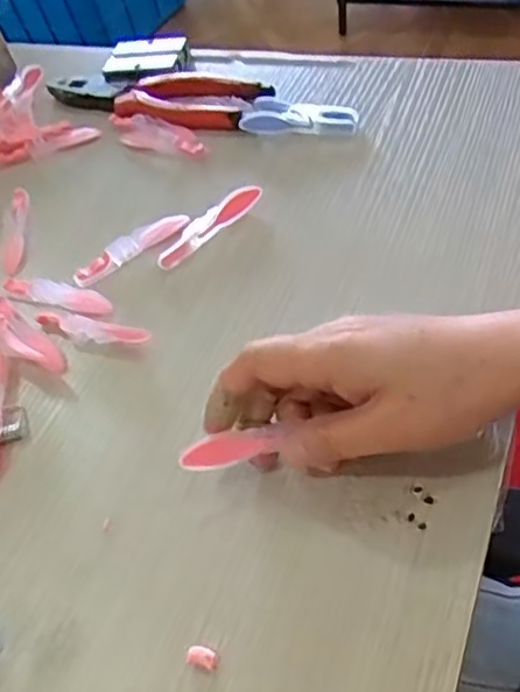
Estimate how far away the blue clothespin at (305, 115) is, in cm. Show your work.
Edge pixels: (240, 116), (359, 116)
Physical span ≈ 8.4 cm
Apparent span = 359 - 240 = 119 px
Focal length ≈ 710 px
Depth = focal length × physical span / apparent span = 710 × 8.4 / 119 = 50.1 cm
